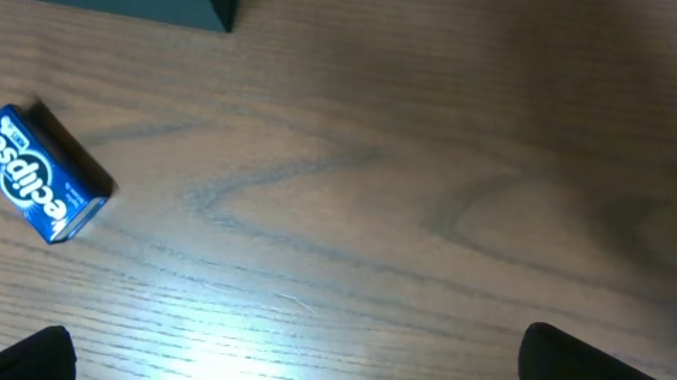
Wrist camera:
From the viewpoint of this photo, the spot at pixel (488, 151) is 27 cm away.
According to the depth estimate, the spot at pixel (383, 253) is 26 cm from the camera.
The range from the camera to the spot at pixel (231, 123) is 27 cm.
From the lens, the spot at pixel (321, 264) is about 26 cm away.
